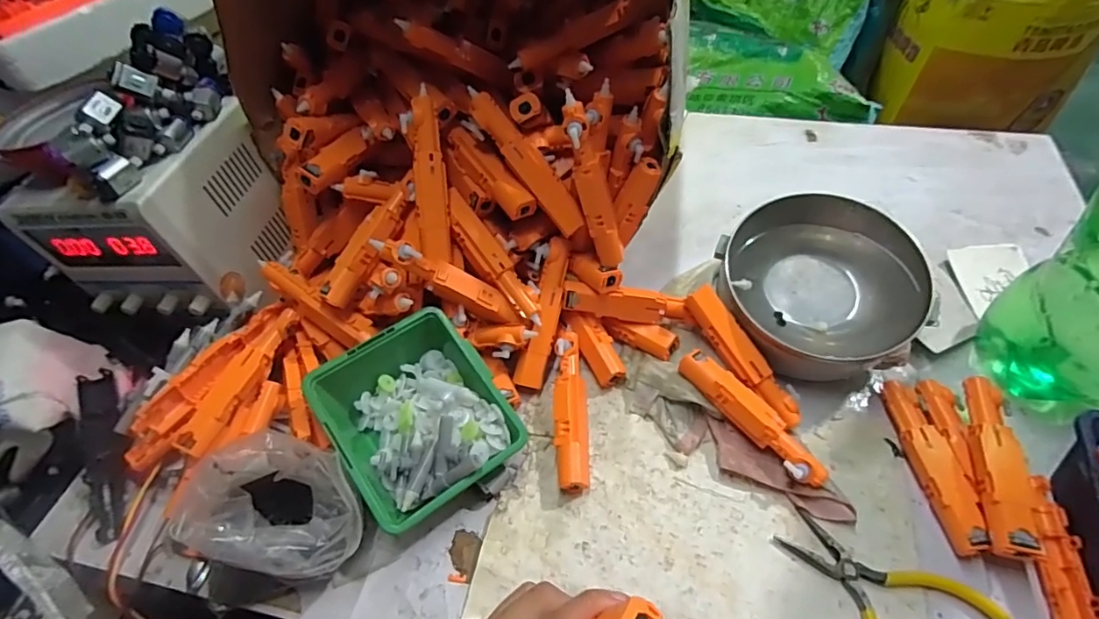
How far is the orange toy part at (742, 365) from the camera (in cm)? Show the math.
Edge pixels: (693, 292), (794, 427)
Real size ≈ 12.8 cm
Size in the image = √((794 − 693)² + (427 − 292)²) = 169 px
Focal length ≈ 530 px
Distance from the camera = focal length × real size / size in the image = 530 × 12.8 / 169 = 40.1 cm
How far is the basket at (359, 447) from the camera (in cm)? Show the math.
Edge pixels: (366, 340), (462, 492)
Real size ≈ 12.7 cm
Size in the image = √((462 − 366)² + (492 − 340)²) = 180 px
Distance from the camera = focal length × real size / size in the image = 530 × 12.7 / 180 = 37.4 cm
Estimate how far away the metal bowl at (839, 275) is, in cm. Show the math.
Edge pixels: (715, 287), (935, 287)
Real size ≈ 17.4 cm
Size in the image = 935 − 715 = 220 px
Distance from the camera = focal length × real size / size in the image = 530 × 17.4 / 220 = 41.9 cm
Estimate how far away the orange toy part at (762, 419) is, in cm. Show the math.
Edge pixels: (686, 355), (825, 482)
Real size ≈ 13.8 cm
Size in the image = √((825 − 686)² + (482 − 355)²) = 188 px
Distance from the camera = focal length × real size / size in the image = 530 × 13.8 / 188 = 38.9 cm
